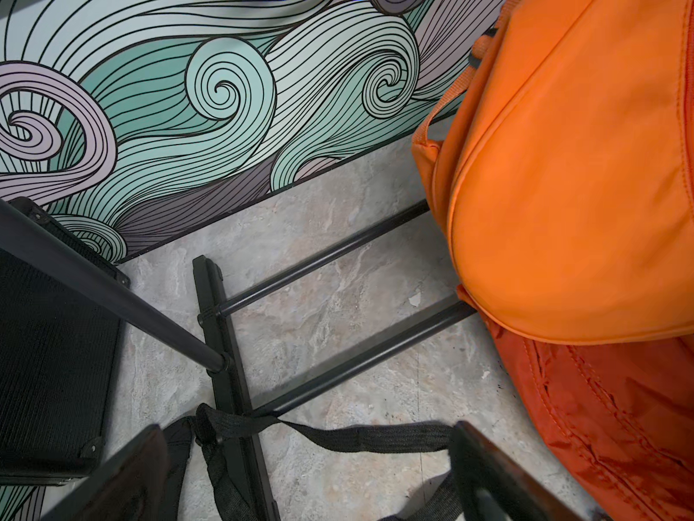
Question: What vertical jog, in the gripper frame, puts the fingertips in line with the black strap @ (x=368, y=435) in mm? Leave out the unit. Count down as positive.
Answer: 217

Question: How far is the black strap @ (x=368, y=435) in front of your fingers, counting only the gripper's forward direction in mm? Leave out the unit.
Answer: 149

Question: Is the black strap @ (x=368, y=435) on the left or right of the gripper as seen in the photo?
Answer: right

